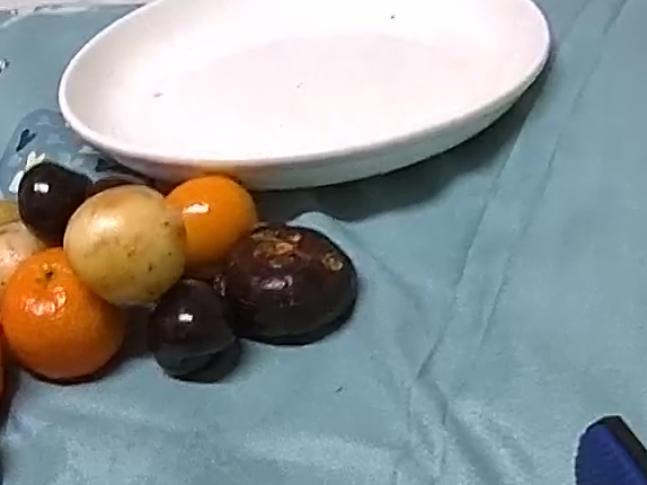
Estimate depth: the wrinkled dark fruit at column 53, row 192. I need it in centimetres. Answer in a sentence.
From the viewpoint of this photo, the wrinkled dark fruit at column 53, row 192 is 25.1 centimetres away.

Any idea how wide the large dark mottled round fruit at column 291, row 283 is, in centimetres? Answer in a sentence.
The span of the large dark mottled round fruit at column 291, row 283 from edge to edge is 4.5 centimetres.

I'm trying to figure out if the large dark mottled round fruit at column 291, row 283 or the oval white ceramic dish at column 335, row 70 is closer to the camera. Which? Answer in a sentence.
Between the oval white ceramic dish at column 335, row 70 and the large dark mottled round fruit at column 291, row 283, the nearer to the camera turns out to be the large dark mottled round fruit.

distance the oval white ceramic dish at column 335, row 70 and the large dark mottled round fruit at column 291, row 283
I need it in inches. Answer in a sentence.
A string stretched from the oval white ceramic dish at column 335, row 70 to the large dark mottled round fruit at column 291, row 283 would measure 7.3 inches.

